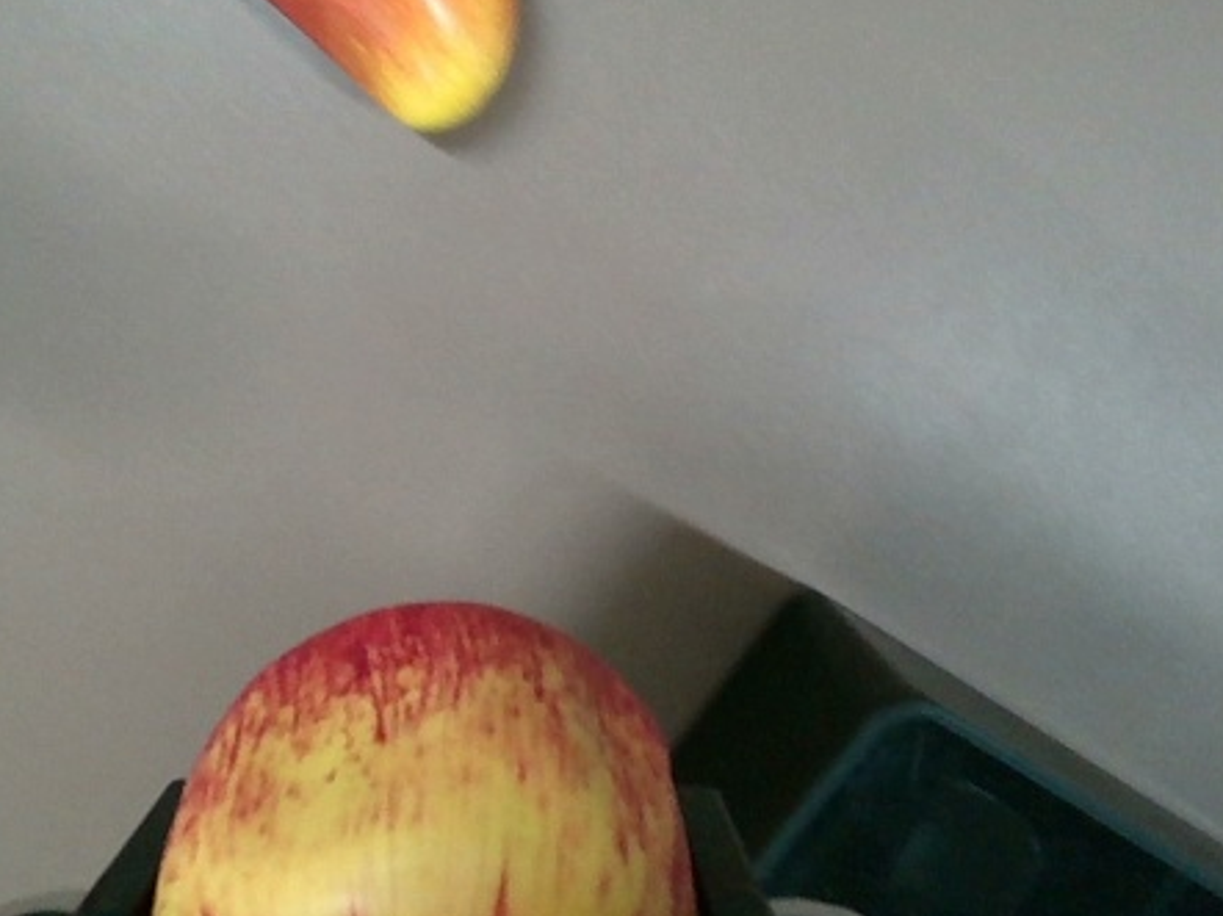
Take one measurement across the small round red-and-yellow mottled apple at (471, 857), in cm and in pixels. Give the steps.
Actual size ≈ 5.9 cm
Opposite edges: (164, 857), (687, 857)
Apparent size = 687 - 164 = 523 px
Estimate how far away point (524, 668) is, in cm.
13.2
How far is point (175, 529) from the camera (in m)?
0.366
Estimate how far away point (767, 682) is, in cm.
34.7
